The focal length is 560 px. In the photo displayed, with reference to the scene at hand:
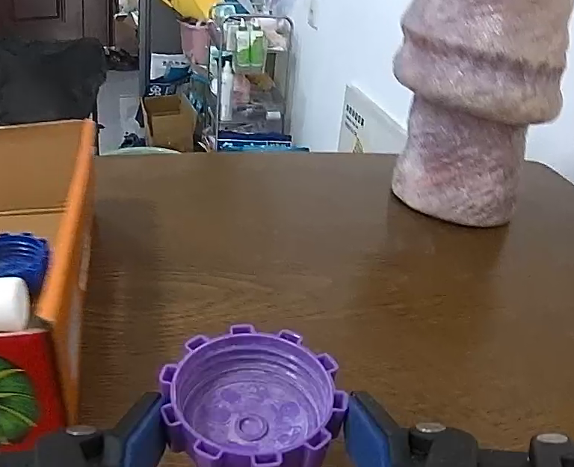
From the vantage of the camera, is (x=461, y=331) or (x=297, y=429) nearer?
(x=297, y=429)

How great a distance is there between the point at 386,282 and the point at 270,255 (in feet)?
0.250

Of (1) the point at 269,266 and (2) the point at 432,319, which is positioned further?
(1) the point at 269,266

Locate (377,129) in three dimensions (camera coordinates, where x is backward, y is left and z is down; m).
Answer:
(-1.227, -0.202, -0.232)

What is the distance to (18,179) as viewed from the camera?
36.4 cm

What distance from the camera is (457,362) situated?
28.8cm

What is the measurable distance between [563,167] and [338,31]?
95.1 cm

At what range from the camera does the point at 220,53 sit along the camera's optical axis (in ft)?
6.650

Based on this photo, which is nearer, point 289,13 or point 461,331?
point 461,331

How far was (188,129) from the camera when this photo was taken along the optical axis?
6.884ft

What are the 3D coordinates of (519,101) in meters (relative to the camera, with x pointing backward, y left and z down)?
(-0.361, -0.164, -0.094)

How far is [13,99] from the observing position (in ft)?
4.787

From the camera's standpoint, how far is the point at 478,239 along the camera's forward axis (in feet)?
1.359

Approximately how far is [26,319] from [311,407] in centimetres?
17.9

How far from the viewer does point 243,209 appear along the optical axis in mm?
417

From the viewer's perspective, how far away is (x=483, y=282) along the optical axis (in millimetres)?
362

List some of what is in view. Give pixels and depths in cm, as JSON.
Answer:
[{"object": "blue cap", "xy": [7, 259], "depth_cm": 29.7}, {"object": "purple ridged bottle cap", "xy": [252, 414], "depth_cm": 15.2}, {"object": "cardboard box", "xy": [67, 248], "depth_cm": 21.9}, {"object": "brown table", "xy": [299, 263], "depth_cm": 35.9}]

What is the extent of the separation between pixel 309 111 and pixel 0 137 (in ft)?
4.713
